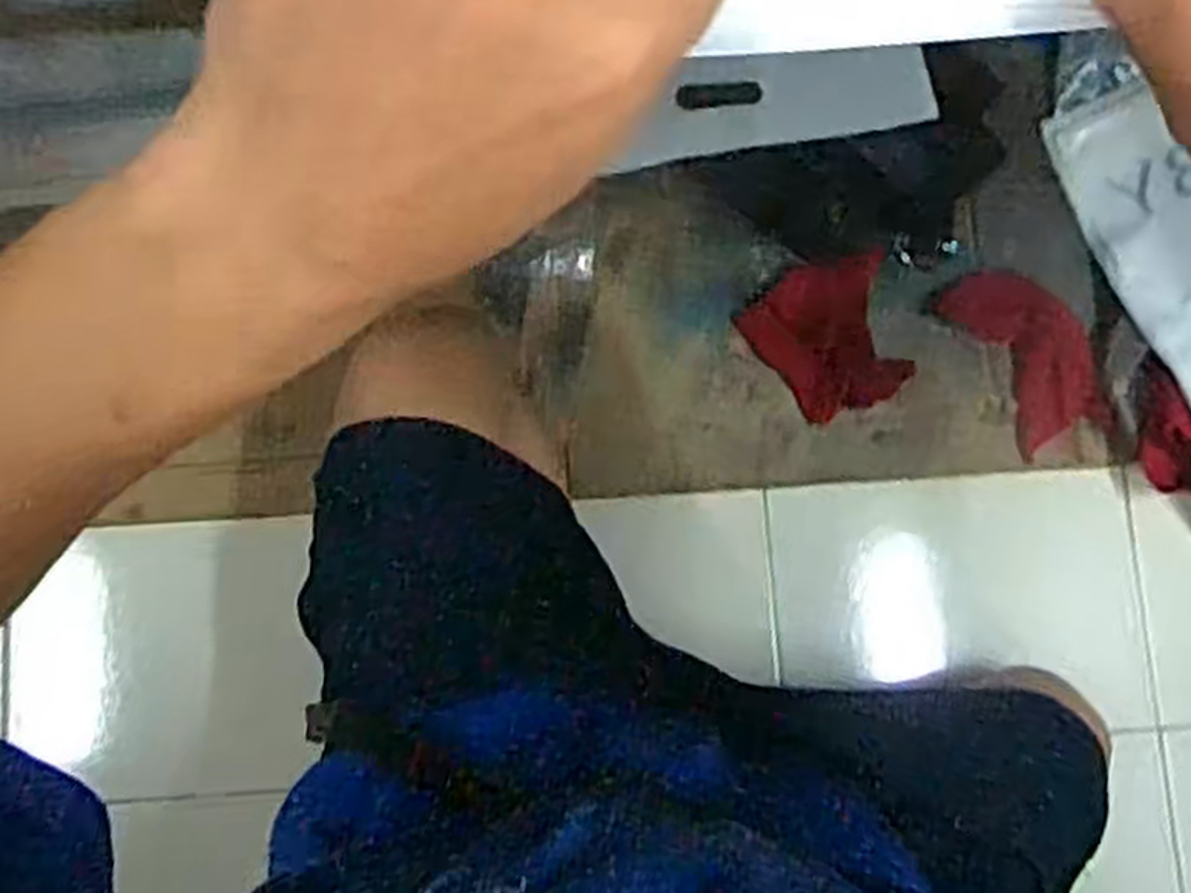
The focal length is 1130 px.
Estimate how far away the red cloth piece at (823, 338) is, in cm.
93.6
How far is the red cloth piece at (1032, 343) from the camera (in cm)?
92.4
